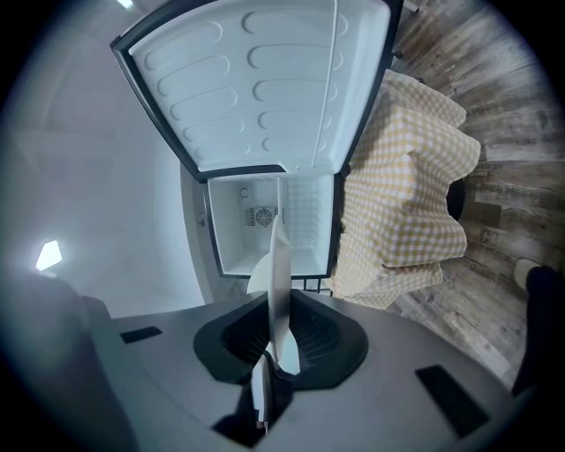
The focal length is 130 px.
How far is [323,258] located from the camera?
51.1 cm

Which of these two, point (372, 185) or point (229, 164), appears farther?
point (229, 164)

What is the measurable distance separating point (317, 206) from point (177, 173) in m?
1.599

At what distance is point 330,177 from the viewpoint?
395 mm

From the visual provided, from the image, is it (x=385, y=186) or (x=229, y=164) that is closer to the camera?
(x=385, y=186)

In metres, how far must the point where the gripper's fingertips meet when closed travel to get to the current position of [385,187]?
0.273

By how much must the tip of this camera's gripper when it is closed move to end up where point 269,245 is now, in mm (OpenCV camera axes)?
(-58, 51, 580)

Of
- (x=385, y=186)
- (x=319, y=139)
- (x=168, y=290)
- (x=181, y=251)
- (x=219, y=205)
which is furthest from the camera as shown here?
(x=168, y=290)

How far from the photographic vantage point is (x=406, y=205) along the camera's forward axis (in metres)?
0.175

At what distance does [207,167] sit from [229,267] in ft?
1.297

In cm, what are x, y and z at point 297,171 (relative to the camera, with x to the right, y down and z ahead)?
(3.5, -12.6, 29.8)

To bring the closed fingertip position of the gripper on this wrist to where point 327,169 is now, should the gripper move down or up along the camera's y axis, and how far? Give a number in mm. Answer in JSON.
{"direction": "up", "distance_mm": 185}

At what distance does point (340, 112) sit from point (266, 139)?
166 millimetres

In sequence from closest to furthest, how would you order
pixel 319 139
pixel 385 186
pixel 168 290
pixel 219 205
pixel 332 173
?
1. pixel 385 186
2. pixel 319 139
3. pixel 332 173
4. pixel 219 205
5. pixel 168 290

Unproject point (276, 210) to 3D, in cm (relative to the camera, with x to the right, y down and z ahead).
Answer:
(-2.6, -7.2, 63.1)

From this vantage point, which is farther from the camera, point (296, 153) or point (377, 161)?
point (296, 153)

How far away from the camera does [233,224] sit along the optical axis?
23.29 inches

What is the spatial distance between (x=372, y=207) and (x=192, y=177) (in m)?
1.826

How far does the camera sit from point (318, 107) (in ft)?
0.650

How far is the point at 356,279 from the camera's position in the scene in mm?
342

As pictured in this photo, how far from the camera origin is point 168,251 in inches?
58.69

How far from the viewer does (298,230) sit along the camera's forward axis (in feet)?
2.168

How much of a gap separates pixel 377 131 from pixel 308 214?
0.450 metres

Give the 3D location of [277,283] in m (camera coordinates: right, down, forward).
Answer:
(-0.003, 0.044, 0.097)

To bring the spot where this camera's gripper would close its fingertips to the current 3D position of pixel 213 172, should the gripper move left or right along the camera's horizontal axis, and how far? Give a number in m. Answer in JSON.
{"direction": "left", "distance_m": 0.188}

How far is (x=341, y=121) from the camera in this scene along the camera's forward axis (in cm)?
21.7

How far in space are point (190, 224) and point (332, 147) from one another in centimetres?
170.9
